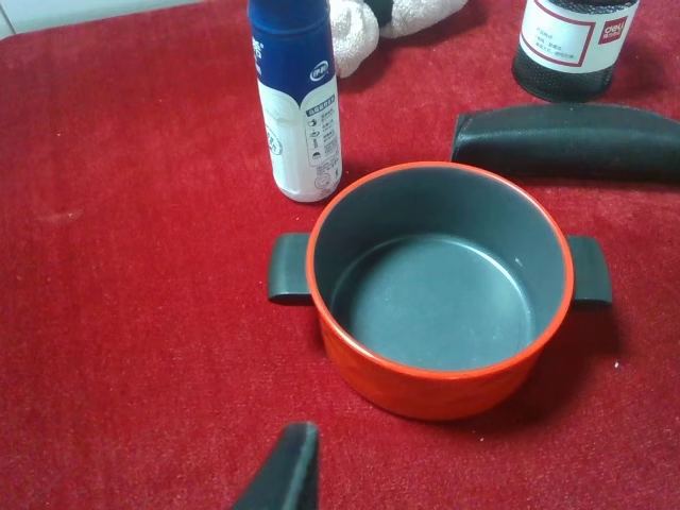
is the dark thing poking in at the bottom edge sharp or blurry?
Blurry, out of focus
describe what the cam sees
An empty two-handled pot sits on a red cloth surface, with a blue and white bottle, a black case-like object, a black container with a white label and something white and fluffy behind it.
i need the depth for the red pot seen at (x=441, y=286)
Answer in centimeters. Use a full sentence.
Looking through the camera, the red pot seen at (x=441, y=286) is about 40.1cm away.
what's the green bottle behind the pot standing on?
The bottle is blue and white, not green, and it's standing on the red cloth.
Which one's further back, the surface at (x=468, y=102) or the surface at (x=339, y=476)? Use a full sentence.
Of the two, the surface at (x=468, y=102) and the surface at (x=339, y=476), the farther is the surface at (x=468, y=102).
